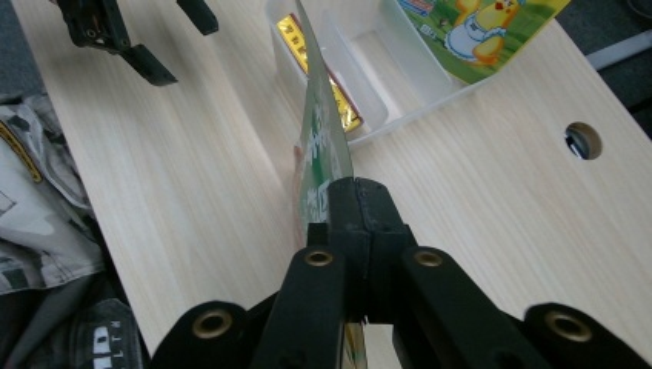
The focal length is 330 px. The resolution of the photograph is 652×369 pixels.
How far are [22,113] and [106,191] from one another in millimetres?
134

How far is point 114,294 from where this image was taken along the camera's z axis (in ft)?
1.108

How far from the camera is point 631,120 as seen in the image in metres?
0.415

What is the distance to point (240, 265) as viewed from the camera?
12.28 inches

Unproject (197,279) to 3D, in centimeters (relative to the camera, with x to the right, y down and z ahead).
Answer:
(-11.6, 8.6, 30.4)

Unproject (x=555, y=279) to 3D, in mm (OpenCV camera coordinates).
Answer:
(242, 98, 346)

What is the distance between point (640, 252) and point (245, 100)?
0.464m

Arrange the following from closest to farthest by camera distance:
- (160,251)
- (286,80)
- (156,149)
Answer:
(160,251) < (156,149) < (286,80)

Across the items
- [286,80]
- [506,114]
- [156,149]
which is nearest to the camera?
[156,149]

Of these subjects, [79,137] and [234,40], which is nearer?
[79,137]

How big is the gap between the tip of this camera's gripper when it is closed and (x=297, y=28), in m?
0.244

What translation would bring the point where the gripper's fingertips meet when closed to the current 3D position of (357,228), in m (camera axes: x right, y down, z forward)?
(-0.001, 0.003, -0.028)

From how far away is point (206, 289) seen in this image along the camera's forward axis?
0.992 ft

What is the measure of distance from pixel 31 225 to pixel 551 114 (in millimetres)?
569

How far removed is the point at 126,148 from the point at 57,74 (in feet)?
0.365

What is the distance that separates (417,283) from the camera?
67 millimetres

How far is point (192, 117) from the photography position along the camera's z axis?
1.135ft

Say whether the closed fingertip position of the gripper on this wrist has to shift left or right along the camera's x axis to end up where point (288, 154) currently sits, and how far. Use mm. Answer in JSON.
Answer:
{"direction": "left", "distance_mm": 47}

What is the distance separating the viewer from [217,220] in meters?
0.320

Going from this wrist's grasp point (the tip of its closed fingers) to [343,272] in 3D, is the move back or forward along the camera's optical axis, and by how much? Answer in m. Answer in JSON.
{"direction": "back", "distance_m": 0.042}

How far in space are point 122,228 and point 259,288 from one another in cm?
13.8

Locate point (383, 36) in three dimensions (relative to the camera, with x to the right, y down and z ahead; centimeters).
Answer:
(6.9, -17.4, 38.8)

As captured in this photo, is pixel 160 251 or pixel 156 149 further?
pixel 156 149

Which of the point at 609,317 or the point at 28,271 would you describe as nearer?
the point at 28,271

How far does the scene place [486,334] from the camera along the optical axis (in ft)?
0.173

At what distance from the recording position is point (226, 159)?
338 millimetres

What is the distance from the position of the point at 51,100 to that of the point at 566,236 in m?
0.557
